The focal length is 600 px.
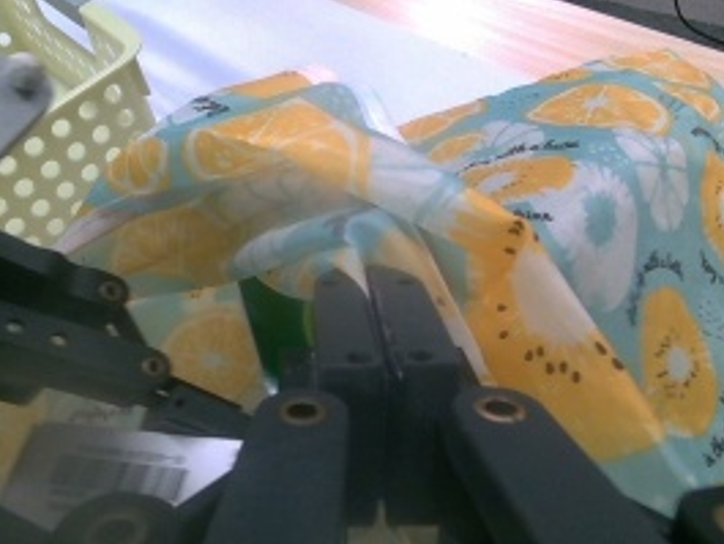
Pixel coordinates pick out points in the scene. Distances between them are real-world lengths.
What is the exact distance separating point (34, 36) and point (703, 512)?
44.5 cm

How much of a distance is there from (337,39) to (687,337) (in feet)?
0.921

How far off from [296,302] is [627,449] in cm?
7.1

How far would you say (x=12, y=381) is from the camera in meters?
0.138

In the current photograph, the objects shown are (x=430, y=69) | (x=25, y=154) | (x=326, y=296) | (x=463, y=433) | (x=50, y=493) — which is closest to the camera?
(x=463, y=433)

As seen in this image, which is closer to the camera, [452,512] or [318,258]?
[452,512]

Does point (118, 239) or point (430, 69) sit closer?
point (118, 239)

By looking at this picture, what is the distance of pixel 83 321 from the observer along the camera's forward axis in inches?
5.78

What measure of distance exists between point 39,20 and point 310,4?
0.582ft

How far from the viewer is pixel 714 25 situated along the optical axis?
135.9 cm

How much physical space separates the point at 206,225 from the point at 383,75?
238mm

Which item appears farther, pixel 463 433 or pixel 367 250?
pixel 367 250

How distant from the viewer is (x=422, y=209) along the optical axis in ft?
0.394

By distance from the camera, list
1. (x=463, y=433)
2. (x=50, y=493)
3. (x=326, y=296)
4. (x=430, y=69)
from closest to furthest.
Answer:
(x=463, y=433) → (x=326, y=296) → (x=50, y=493) → (x=430, y=69)

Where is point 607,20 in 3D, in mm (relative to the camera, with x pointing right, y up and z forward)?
(158, 163, 400)

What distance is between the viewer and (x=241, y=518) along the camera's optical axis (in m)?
0.052

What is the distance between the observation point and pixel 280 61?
0.382 m

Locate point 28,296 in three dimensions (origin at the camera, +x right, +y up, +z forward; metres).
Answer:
(-0.083, -0.006, 0.140)

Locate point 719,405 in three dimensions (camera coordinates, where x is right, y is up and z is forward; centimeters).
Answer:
(11.8, -4.5, 20.7)

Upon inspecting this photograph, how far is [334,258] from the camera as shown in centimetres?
11.4

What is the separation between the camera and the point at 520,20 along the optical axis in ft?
1.341

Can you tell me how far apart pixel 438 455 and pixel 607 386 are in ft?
0.179

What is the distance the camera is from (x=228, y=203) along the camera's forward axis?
0.148 meters
